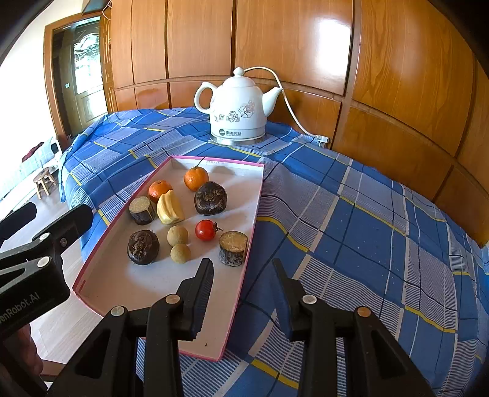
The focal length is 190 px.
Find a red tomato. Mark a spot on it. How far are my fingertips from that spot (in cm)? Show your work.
Where the fingertips would meet: pixel (241, 264), depth ≈ 12.9 cm
Red tomato: pixel (205, 230), depth ≈ 22.3 cm
Forward = object depth - fingertip depth = 22.3 - 12.9 = 9.4 cm
Right of the fingertips ≈ -4.2 cm
Down from the fingertips ≈ -1.6 cm
Distance = sqrt(forward^2 + right^2 + down^2) = sqrt(9.4^2 + (-4.2)^2 + (-1.6)^2) = 10.4 cm
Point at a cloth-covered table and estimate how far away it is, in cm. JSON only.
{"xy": [367, 229], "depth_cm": 26.8}
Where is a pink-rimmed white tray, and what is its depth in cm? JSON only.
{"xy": [122, 284], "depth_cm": 18.3}
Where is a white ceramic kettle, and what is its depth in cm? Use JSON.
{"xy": [237, 107], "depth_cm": 38.2}
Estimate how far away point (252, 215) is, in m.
0.270
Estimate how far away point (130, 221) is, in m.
0.251
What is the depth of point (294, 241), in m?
0.244
